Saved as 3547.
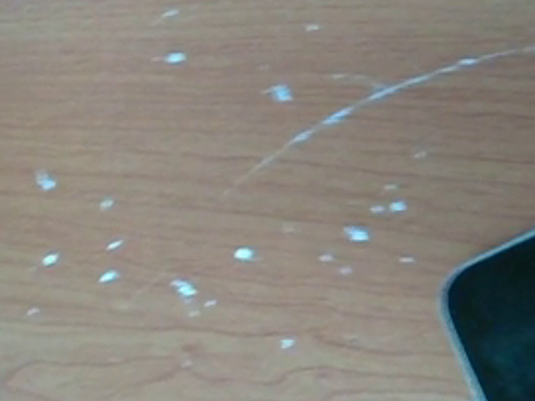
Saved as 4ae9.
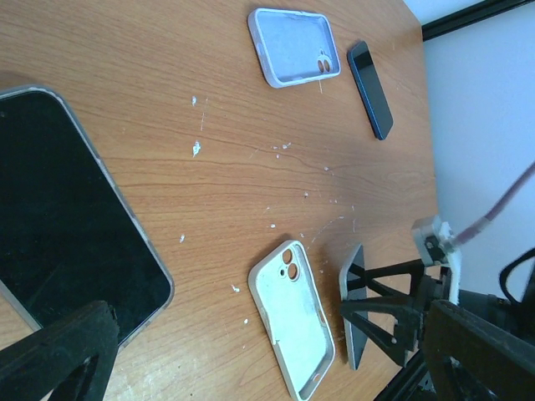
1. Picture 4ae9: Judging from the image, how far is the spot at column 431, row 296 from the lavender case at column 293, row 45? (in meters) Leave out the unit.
0.299
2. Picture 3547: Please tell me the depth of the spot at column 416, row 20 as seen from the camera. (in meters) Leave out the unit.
0.243
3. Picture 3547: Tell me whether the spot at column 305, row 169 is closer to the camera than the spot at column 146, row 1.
Yep
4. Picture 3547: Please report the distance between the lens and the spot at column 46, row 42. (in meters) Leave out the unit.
0.319
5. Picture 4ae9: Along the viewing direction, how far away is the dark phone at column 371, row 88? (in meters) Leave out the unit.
0.506
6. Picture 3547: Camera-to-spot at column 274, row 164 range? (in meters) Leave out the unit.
0.259
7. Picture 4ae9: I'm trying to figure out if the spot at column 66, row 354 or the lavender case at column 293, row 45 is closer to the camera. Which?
spot at column 66, row 354
